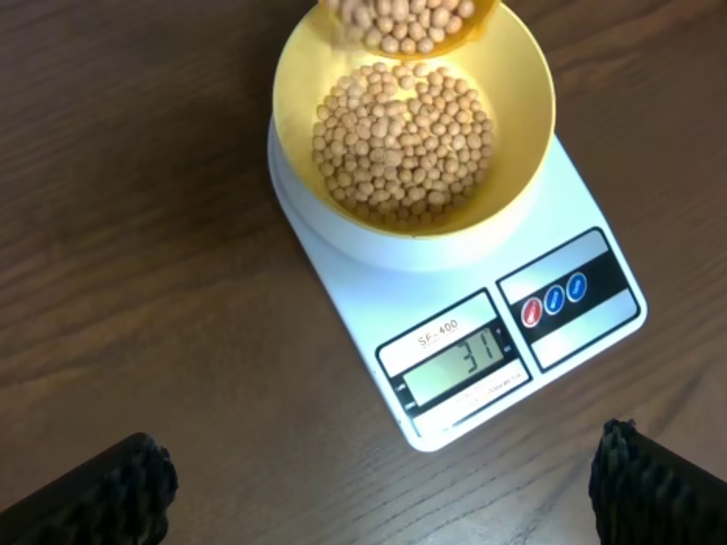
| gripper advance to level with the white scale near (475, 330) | 15.5 centimetres |
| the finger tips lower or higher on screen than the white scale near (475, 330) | lower |
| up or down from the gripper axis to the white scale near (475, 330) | down |
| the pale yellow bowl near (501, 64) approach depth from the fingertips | 18.6 centimetres |
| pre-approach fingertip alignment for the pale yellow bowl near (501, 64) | right 5.6 centimetres; up 5.9 centimetres |
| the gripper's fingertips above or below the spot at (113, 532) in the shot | above |
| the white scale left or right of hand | right |
